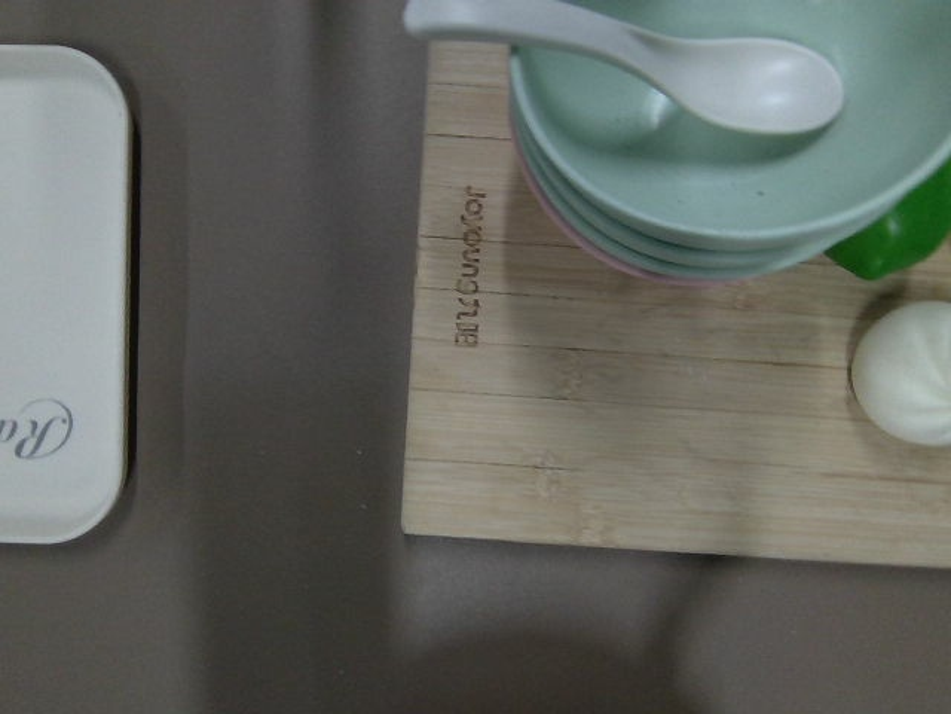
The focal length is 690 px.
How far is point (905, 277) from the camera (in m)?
0.295
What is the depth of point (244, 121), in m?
0.305
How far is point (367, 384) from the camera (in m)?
0.307
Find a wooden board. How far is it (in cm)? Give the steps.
Location: (624, 403)
Opposite edges: (416, 287), (873, 317)
Size in pixels = √((873 − 416)² + (317 − 287)²) = 458 px
Actual size ≈ 19.7 cm
Depth = focal length × actual size ÷ size in pixels = 690 × 19.7 ÷ 458 = 29.7 cm
